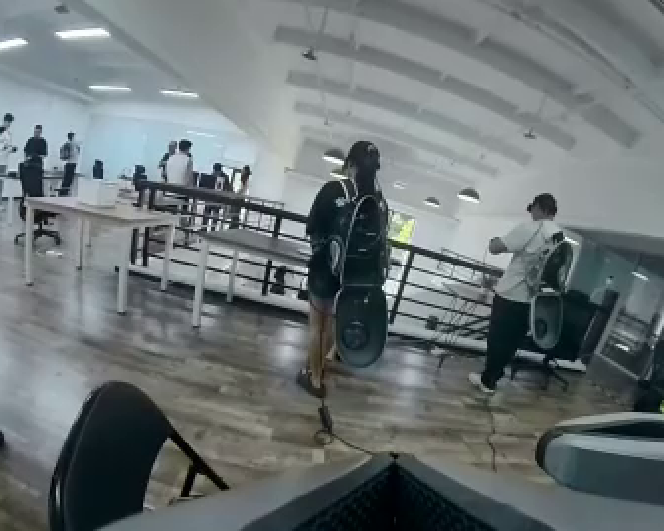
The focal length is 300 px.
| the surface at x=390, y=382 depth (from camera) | 213.5 cm |
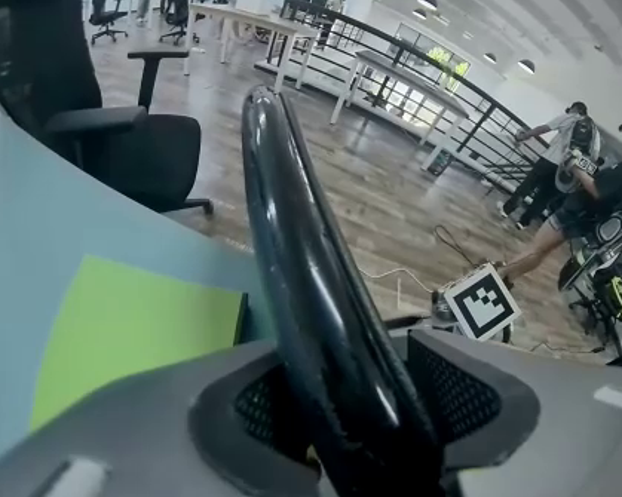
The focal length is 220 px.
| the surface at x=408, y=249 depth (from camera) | 136.8 cm |
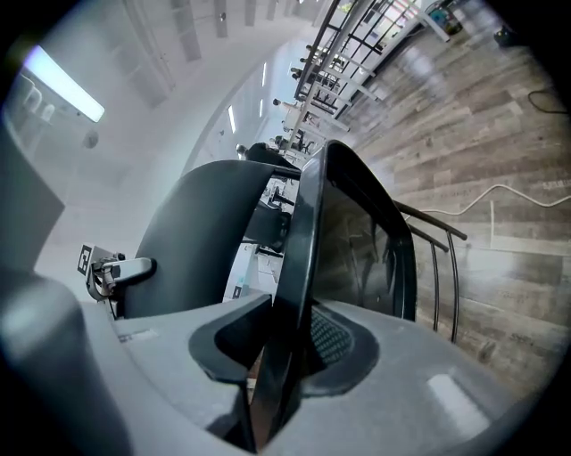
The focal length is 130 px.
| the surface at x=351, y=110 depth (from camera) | 164.0 cm |
